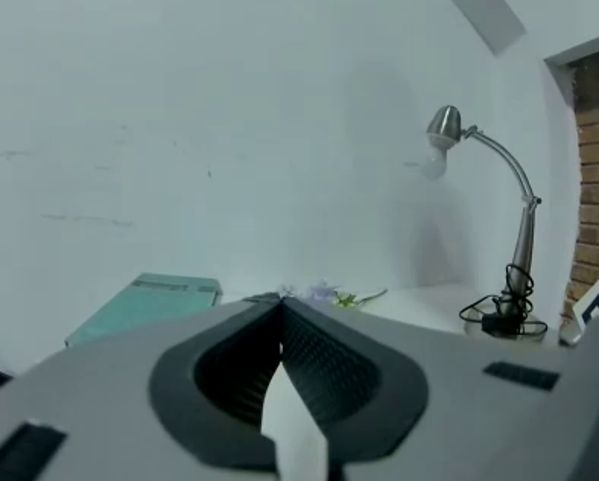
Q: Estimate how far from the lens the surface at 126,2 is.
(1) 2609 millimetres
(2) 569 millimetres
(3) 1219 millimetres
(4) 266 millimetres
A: 4
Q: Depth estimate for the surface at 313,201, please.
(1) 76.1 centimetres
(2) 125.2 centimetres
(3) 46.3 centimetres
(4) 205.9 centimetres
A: 3
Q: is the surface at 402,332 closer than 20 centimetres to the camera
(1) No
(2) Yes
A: 2
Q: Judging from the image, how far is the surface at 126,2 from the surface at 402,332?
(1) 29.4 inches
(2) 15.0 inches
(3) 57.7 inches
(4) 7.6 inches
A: 1
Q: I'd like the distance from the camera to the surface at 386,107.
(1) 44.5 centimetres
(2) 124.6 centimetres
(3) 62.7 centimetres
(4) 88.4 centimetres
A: 1
